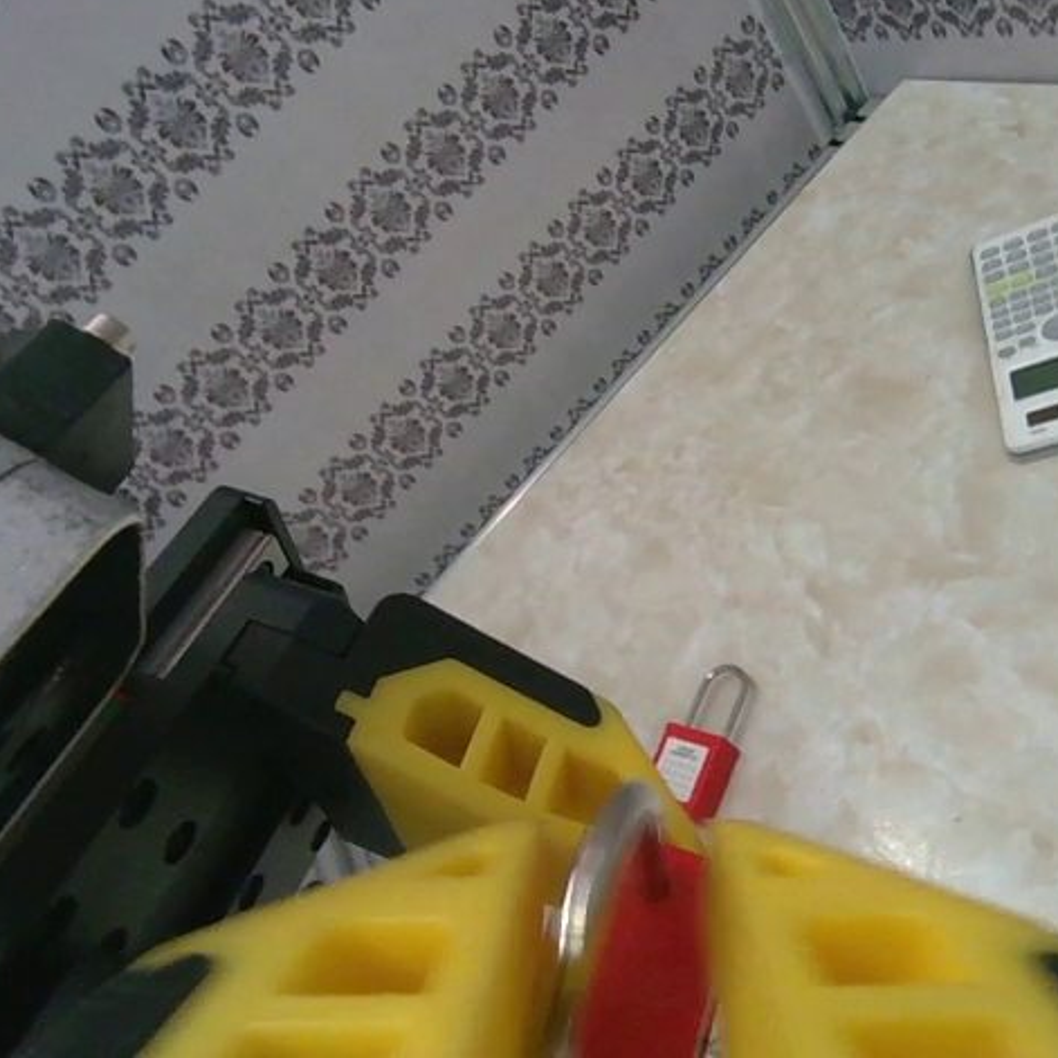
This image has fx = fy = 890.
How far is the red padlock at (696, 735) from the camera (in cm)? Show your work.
Actual span ≈ 3.9 cm
Edges: (671, 725), (740, 752)
Span in pixels = √((740 − 671)² + (752 − 725)²) = 74 px
Depth = focal length × actual span / span in pixels = 890 × 3.9 / 74 = 46.9 cm
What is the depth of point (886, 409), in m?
0.545
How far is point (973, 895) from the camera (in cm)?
36.9
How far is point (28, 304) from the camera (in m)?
0.567
